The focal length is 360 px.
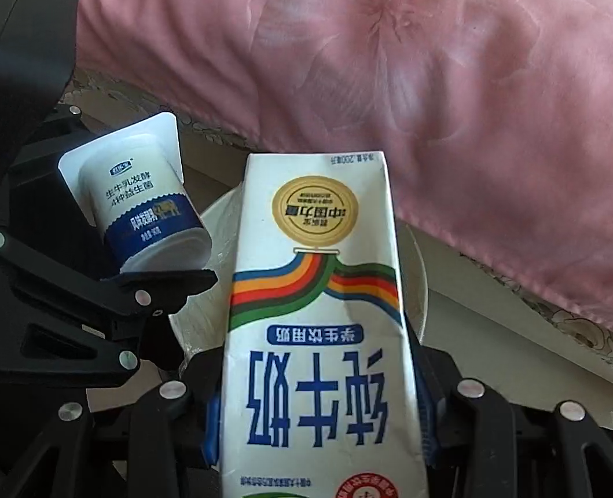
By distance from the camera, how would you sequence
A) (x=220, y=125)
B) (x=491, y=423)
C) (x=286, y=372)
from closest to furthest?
(x=491, y=423)
(x=286, y=372)
(x=220, y=125)

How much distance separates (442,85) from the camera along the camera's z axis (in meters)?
0.152

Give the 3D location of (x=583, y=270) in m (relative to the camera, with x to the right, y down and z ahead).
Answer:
(0.168, 0.015, 0.168)

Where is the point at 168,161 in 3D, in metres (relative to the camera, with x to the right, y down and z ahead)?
(-0.066, -0.041, 0.156)

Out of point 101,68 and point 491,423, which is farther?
point 101,68

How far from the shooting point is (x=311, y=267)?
3.87 inches

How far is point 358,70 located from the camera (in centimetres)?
16.5

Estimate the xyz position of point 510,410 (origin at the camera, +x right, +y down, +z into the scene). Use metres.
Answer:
(0.044, 0.036, 0.063)

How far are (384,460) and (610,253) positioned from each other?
0.178m

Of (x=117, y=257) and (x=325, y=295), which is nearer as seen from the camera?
(x=325, y=295)

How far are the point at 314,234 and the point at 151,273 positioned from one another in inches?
2.88

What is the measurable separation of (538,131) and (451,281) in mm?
413

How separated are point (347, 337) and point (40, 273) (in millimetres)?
101

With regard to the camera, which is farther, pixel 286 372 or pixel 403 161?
pixel 403 161

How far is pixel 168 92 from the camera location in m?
0.252

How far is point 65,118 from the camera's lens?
0.142 meters

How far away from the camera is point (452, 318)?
0.597 m

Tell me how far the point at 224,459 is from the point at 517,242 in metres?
0.195

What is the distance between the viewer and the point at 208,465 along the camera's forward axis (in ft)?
0.211

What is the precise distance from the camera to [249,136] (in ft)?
0.824

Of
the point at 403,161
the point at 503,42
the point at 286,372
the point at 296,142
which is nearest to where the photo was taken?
the point at 286,372

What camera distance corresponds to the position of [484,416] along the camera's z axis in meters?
0.063

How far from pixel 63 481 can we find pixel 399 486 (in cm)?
7.0
